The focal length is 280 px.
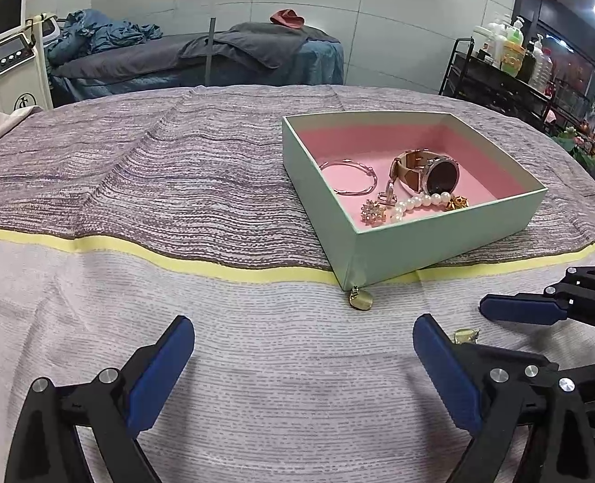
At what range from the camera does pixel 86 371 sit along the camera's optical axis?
0.10 meters

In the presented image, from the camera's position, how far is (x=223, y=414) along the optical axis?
3.98 inches

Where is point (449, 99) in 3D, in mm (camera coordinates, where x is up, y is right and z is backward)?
(289, 308, -453)

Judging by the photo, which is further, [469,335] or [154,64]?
[154,64]

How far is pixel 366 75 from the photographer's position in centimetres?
121.5

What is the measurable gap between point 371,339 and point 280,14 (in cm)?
101.2

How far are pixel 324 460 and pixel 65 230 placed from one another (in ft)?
0.73

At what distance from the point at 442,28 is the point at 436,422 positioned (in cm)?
148.3

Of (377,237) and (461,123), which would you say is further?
(461,123)

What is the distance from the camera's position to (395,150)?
271 millimetres

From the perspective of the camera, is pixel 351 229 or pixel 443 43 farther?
pixel 443 43

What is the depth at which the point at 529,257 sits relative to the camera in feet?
0.58

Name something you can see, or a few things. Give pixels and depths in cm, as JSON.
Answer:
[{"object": "green box", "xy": [439, 235], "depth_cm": 14.9}, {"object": "cloth-covered table", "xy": [167, 199], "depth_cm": 20.0}]

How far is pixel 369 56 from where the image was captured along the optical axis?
1.14 metres

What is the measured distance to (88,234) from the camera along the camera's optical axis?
155 millimetres

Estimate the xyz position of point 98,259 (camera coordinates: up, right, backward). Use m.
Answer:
(-0.012, -0.128, -0.146)

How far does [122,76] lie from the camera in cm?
85.5

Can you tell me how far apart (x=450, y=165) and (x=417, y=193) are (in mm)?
39
